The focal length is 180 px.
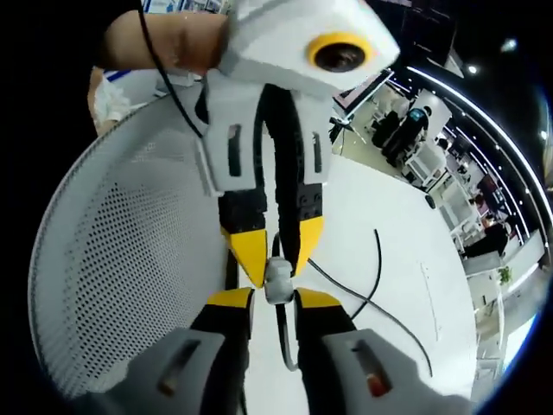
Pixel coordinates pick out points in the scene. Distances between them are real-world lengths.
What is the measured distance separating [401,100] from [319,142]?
4029 millimetres

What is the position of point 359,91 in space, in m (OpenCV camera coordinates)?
(0.269, -0.384, 0.457)

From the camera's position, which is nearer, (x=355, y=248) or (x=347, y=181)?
(x=355, y=248)

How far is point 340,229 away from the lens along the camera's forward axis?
413mm

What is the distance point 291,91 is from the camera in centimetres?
9.5

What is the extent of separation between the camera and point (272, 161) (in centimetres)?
48.5

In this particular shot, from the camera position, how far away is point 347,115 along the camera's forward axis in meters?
0.479

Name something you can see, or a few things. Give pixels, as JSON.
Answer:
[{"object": "cable", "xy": [282, 335]}]

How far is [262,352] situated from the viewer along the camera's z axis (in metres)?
0.208

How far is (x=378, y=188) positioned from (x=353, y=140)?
279.3 cm

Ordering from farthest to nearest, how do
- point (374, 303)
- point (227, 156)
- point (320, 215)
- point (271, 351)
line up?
point (374, 303), point (271, 351), point (320, 215), point (227, 156)

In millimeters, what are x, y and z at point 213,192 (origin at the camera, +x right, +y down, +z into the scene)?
(-31, -8, 85)

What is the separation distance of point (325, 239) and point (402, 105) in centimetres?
380.0

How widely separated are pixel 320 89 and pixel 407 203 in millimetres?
786

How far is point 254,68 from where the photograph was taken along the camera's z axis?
65mm

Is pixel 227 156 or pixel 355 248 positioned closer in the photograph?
pixel 227 156

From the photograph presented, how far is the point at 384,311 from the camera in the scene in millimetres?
303

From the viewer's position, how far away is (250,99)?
3.19 inches
